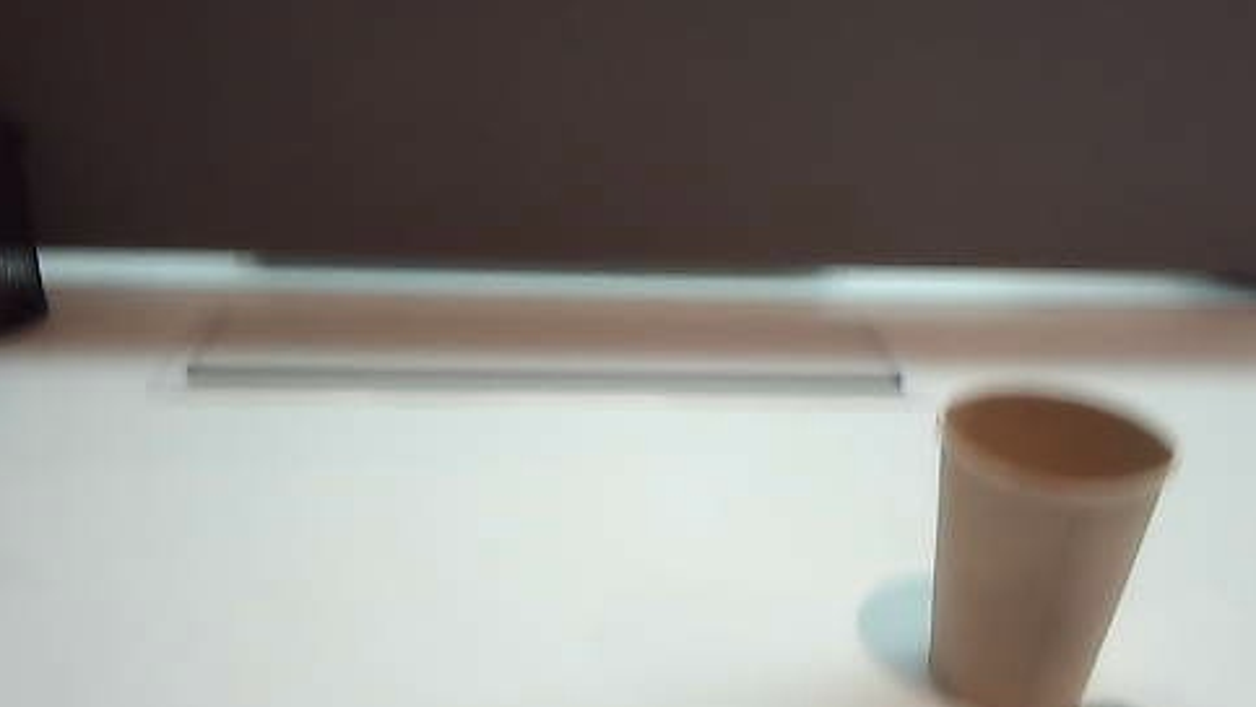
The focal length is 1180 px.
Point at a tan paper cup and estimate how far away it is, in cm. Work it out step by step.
Position in the image: (1070, 523)
Edges: (938, 548), (1133, 560)
Size in the image = sqrt((1133 - 938)**2 + (560 - 548)**2) = 195 px
Actual size ~ 5.8 cm
Depth = focal length * actual size / size in the image = 1180 * 5.8 / 195 = 35.1 cm
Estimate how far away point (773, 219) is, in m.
0.706
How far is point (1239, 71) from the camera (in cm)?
69.2
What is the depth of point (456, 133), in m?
0.663
